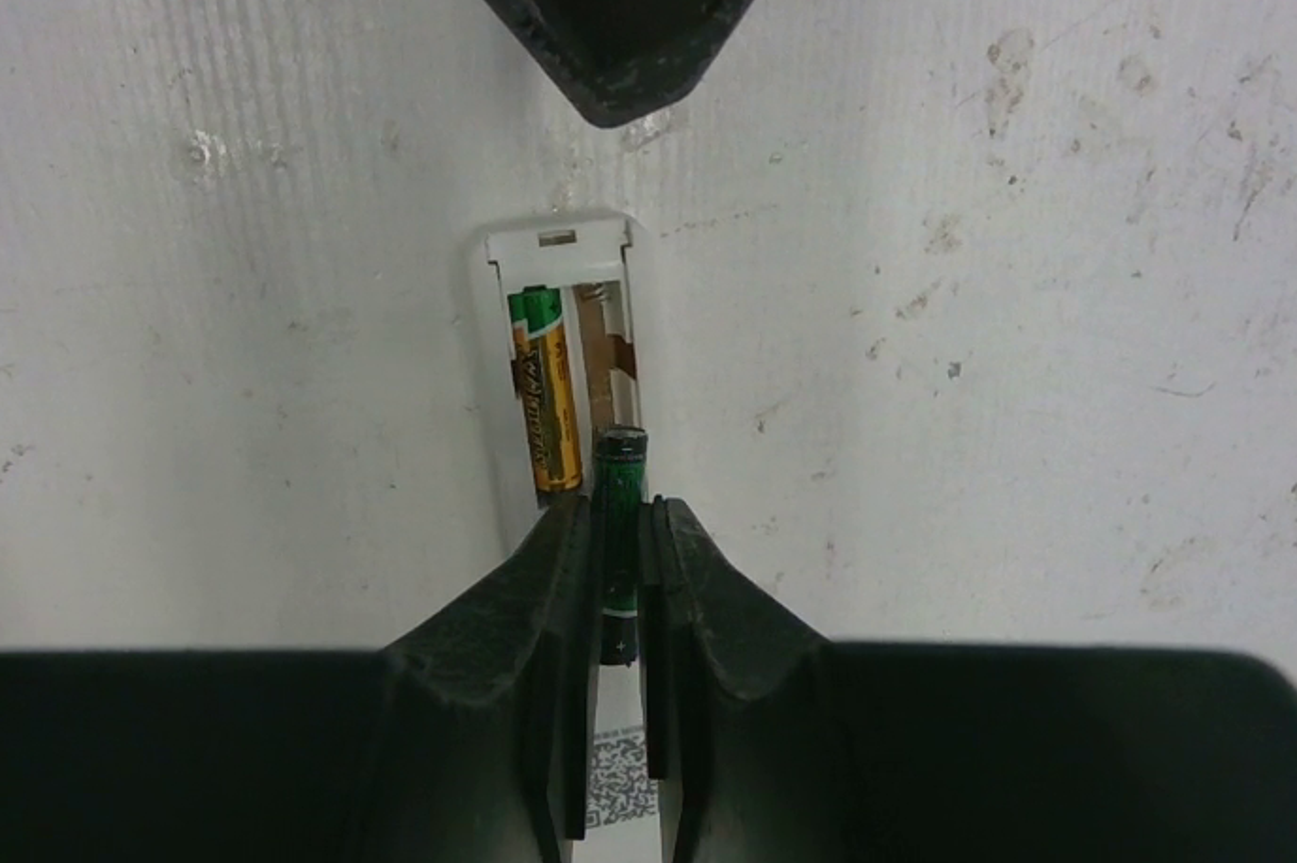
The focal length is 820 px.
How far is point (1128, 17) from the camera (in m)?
0.178
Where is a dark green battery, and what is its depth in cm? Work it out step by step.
Position in the image: (621, 443)
Opposite edges: (608, 664), (621, 427)
Size in the image = sqrt((621 - 608)^2 + (664 - 427)^2) = 237 px
Actual size ≈ 4.4 cm
Depth = focal length * actual size / size in the image = 820 * 4.4 / 237 = 15.2 cm
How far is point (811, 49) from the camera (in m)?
0.167
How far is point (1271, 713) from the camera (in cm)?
3.3
